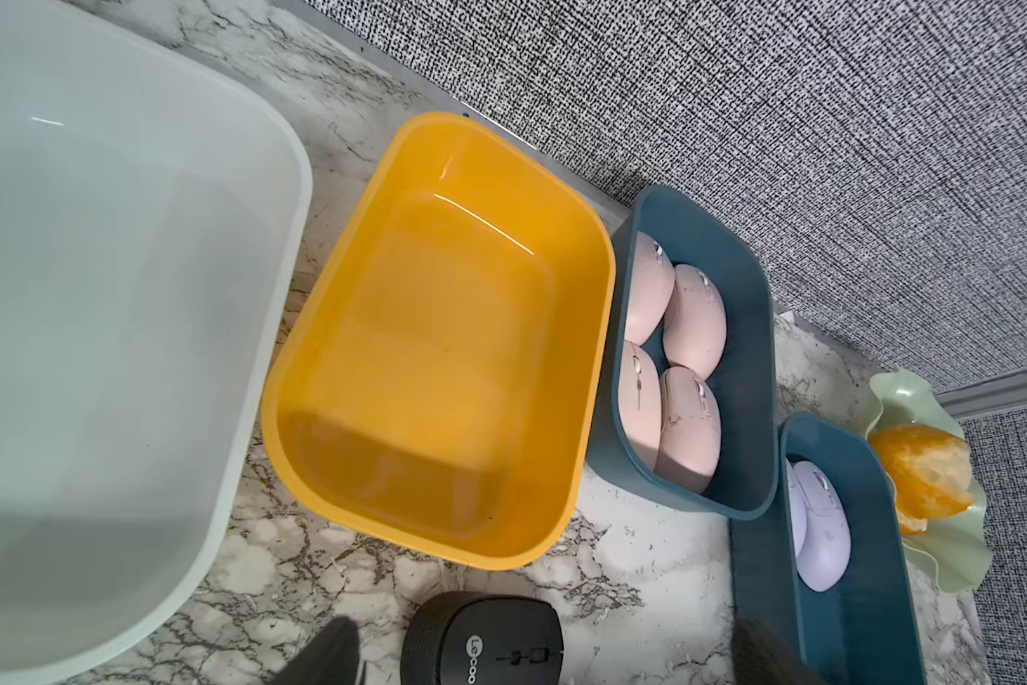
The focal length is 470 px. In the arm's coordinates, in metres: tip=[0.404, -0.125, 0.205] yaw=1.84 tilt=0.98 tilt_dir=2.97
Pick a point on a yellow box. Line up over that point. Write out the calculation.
Yellow box: pixel (448, 381)
Spot straight below the gripper: (345, 599)
Gap right in the picture ≈ 0.047 m
Gap up in the picture ≈ 0.120 m
Picture right, in the arm's axes = (cos(yaw), sin(yaw)) = (cos(1.84), sin(1.84)) = (-0.266, 0.964)
Picture up, in the arm's axes = (-sin(yaw), cos(yaw)) = (-0.964, -0.266)
Move = gap right × picture right + gap up × picture up = 0.047 × (-0.266, 0.964) + 0.120 × (-0.964, -0.266) = (-0.128, 0.013) m
Goal = tip + move = (0.404, -0.125) + (-0.128, 0.013) = (0.276, -0.112) m
Length of the move = √((-0.128)² + 0.013²) = 0.129 m
Already lined up (within 0.02 m)? 0.129 ≥ 0.02, so no
